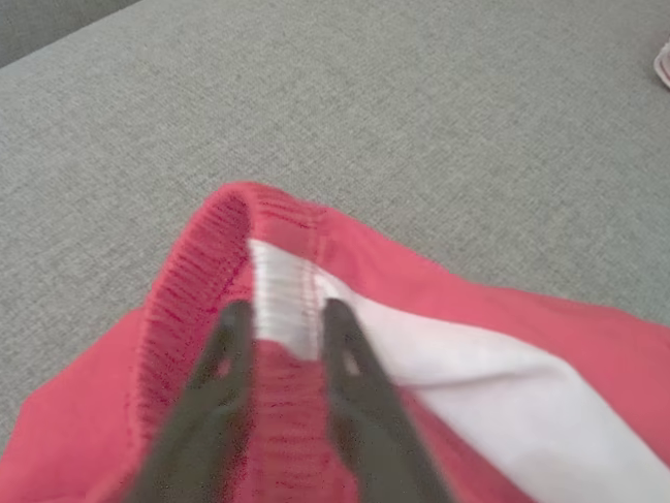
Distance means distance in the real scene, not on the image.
the point at (14, 101) to the point at (429, 54) dist: 174 mm
farther one between the point at (589, 215) and the point at (32, 276): the point at (589, 215)
depth of the point at (525, 116): 224 mm
the point at (14, 101) z distance from camera: 182 mm
point-to-point distance the point at (589, 215)–the point at (509, 76): 74 mm
lens-to-point at (509, 76) distance: 235 mm
